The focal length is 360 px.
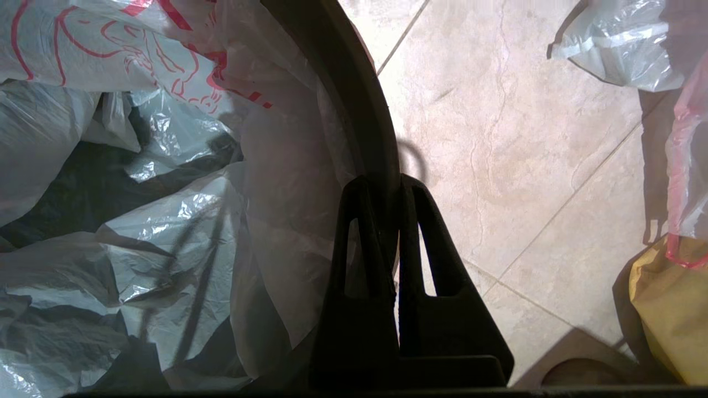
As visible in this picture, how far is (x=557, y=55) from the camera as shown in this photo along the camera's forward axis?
38.5 cm

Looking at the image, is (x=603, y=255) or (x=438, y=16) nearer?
(x=438, y=16)

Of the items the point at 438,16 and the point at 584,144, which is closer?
the point at 438,16

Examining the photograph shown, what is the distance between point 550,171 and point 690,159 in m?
0.148

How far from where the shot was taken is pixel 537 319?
549 mm

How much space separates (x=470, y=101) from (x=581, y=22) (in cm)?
13.1

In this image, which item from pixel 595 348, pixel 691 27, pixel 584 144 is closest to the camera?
pixel 691 27

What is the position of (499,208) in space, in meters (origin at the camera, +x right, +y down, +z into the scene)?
(0.188, 0.010, 0.464)

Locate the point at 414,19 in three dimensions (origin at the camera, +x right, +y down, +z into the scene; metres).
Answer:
(0.061, -0.184, 0.362)

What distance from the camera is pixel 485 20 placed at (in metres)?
0.372

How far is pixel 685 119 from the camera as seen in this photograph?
1.271ft

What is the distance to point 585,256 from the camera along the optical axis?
512 millimetres

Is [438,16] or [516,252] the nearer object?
[438,16]

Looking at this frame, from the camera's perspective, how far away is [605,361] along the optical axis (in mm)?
604

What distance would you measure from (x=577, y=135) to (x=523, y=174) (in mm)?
79

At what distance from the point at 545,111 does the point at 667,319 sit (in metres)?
0.329

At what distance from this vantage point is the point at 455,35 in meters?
0.374

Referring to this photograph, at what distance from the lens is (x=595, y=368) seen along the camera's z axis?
57.6cm

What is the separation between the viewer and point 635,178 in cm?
47.1

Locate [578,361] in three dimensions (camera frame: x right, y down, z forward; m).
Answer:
(0.370, 0.265, 0.587)

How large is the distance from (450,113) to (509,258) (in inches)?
8.96

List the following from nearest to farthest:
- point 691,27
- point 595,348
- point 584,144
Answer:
point 691,27, point 584,144, point 595,348
